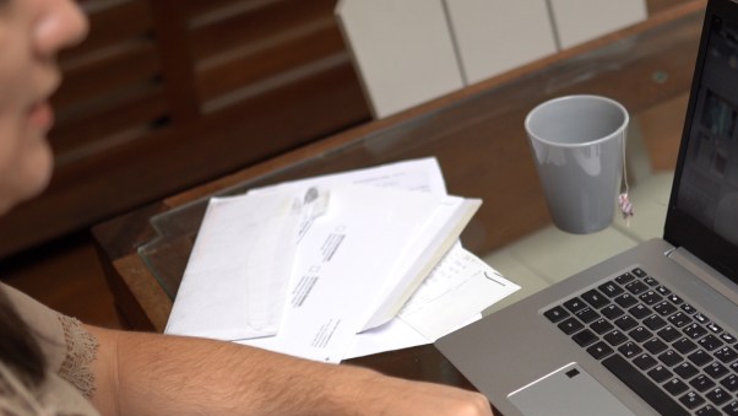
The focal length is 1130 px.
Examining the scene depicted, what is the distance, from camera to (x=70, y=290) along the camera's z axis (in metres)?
2.44

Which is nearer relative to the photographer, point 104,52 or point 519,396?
point 519,396

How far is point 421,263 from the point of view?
43.9 inches

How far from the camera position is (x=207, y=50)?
8.27 ft

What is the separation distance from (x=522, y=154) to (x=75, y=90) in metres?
1.37

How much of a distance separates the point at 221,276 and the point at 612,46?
637 mm

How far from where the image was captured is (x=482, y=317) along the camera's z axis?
104cm

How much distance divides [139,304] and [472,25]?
702 millimetres

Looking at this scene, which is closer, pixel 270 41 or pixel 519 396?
pixel 519 396

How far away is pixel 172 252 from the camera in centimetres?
124

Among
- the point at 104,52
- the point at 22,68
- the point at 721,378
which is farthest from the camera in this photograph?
the point at 104,52

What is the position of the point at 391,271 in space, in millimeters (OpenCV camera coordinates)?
(23, 63, 1112)

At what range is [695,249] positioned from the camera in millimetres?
1022

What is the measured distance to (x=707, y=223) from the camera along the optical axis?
3.29 ft

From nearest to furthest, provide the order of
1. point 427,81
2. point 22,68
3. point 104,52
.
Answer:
1. point 22,68
2. point 427,81
3. point 104,52

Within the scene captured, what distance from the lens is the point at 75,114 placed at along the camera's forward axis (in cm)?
244

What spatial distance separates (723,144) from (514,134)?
1.34 feet

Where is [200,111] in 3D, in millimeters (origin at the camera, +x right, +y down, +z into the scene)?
(-370, -214, 2564)

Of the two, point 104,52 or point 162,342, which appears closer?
point 162,342

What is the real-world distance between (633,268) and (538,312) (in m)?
0.10

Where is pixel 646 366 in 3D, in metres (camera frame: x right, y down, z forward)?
(0.23, 0.13, 0.91)

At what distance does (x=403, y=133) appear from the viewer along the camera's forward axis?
1393 mm

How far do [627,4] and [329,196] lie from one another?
0.72m
